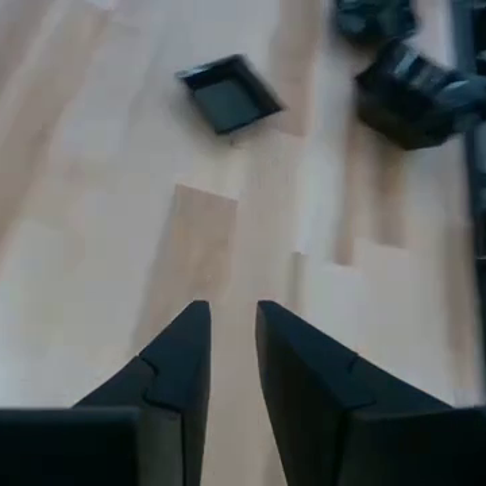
How much more forward travel do the fingers need to be level with the square black mini plate at column 234, row 99?
10.3 inches
Vertically, in the tool's frame, how far is it from the tool tip's line to the square black mini plate at column 234, row 99?
up: 1.9 inches
